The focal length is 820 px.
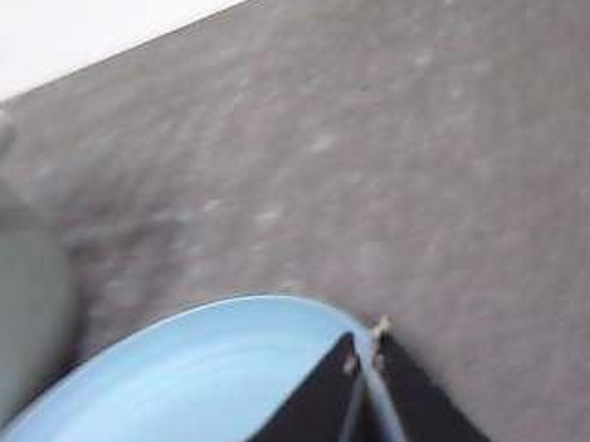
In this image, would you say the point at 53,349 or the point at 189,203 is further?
the point at 189,203

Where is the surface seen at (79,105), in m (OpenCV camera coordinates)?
(-0.197, -0.107, 0.774)

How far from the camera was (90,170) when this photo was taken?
63.0 cm

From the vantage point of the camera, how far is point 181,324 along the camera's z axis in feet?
1.190

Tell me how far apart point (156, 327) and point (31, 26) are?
0.592m

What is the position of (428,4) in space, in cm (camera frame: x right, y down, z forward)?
(9.4, -15.3, 57.3)

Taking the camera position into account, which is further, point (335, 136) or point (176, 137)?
point (176, 137)

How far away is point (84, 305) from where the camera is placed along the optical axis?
0.468 metres

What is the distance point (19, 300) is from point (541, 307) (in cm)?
22.7

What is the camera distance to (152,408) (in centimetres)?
35.6

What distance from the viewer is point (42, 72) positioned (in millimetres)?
897

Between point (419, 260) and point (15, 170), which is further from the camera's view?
point (15, 170)

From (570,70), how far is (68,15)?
23.04 inches

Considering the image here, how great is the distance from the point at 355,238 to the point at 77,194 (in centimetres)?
28.3

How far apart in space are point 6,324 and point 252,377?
0.112 meters

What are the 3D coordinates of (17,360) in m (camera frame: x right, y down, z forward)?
(-0.119, 0.060, 0.369)

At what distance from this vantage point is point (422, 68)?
499 millimetres

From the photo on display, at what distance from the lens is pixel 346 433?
100 mm

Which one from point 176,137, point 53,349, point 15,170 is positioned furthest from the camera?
point 15,170

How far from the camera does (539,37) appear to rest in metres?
0.455

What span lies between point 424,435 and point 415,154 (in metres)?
0.337

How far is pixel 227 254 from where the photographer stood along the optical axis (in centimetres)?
43.7

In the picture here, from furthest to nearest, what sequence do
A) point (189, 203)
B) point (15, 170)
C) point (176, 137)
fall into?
1. point (15, 170)
2. point (176, 137)
3. point (189, 203)
